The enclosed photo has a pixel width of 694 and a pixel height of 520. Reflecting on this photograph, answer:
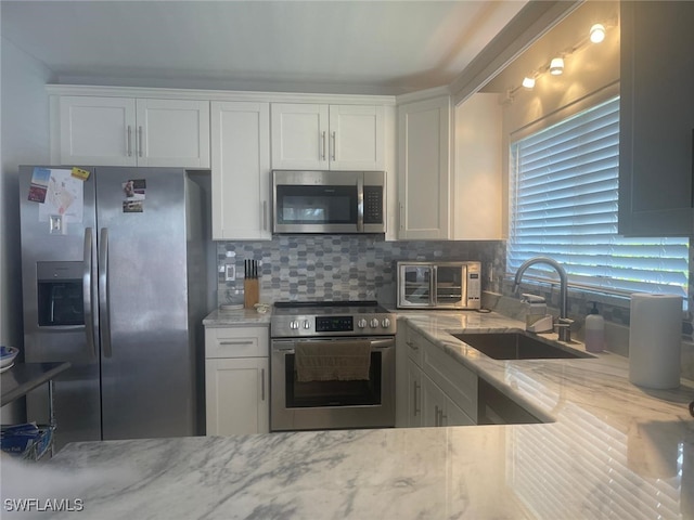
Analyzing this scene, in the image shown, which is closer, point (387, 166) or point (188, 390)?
point (188, 390)

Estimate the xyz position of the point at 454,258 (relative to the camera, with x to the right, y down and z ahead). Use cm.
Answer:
(82, -1, 320)

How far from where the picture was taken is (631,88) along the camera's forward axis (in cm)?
111

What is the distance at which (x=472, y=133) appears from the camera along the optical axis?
8.92 ft

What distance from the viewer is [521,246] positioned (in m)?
2.63

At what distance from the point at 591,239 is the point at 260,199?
6.27ft

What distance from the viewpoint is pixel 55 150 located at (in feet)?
8.48

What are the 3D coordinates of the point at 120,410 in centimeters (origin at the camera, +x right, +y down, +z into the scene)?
(-126, 84, 234)

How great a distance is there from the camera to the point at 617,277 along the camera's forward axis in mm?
1785

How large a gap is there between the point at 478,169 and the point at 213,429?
2.33 m

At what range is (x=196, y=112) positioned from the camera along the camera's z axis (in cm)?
268

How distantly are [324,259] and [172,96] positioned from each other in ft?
4.81

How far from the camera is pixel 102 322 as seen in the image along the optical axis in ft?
7.47

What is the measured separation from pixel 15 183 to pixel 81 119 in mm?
558

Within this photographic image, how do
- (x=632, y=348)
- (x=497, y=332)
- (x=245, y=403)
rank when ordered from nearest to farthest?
1. (x=632, y=348)
2. (x=497, y=332)
3. (x=245, y=403)

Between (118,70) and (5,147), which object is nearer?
(5,147)

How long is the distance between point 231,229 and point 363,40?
4.56ft

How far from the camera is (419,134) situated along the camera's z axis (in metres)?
2.78

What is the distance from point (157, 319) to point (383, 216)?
1.50 meters

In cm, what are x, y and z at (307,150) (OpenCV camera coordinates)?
(-26, -73, 279)

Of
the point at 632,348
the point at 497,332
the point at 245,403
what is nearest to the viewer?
the point at 632,348

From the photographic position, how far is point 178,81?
2930 mm

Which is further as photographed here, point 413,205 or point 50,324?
point 413,205
